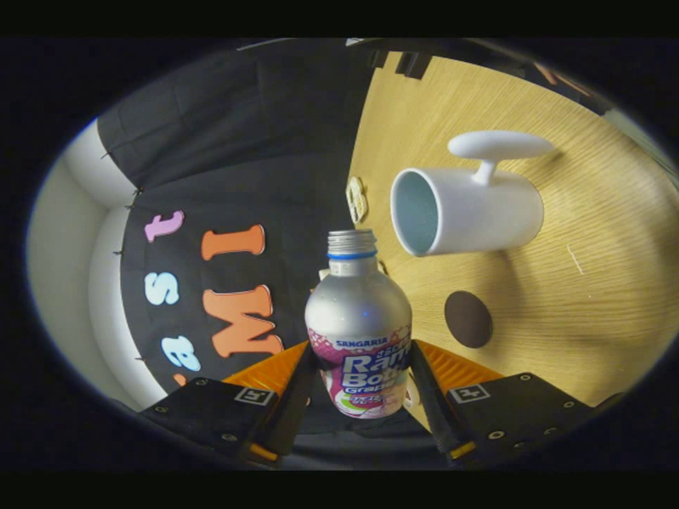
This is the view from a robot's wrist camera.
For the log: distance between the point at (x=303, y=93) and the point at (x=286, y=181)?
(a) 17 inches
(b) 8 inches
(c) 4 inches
(a)
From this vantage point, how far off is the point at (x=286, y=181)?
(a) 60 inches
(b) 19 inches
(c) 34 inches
(c)
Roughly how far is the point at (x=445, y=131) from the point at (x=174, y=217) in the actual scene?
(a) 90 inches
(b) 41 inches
(b)
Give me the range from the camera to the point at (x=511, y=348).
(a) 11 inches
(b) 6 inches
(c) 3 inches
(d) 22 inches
(b)
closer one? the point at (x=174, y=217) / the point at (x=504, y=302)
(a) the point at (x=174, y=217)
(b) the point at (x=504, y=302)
(b)
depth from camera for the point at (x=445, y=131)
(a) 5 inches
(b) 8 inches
(b)
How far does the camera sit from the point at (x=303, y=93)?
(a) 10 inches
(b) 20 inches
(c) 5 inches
(b)
